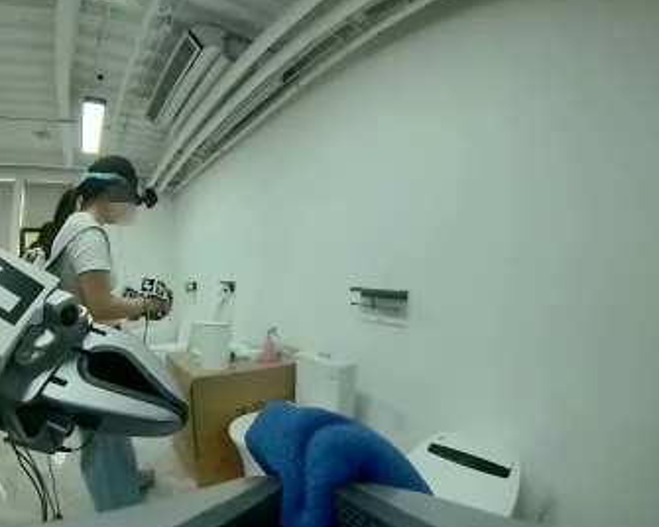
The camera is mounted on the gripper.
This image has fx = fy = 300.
Operator: Given the lid at (471, 470) and point (191, 140), return the one closer to the camera.
Robot: The lid at (471, 470)
Operator: What is the distance between the camera and point (195, 398)?
Robot: About 4.0 ft
Operator: What's the range from the camera to point (69, 117)?
Robot: About 8.3 ft
Operator: What distance is point (199, 201) from the camera at?
Robot: About 12.3 ft
Operator: I'm checking: point (148, 461) further than 2.1 ft from the camera? (Y/N)
Robot: Y
Operator: Is point (313, 368) out past 2 ft from the camera? (Y/N)
Robot: Y
Operator: How far from the camera would you say point (233, 142) is?
Robot: About 9.6 ft
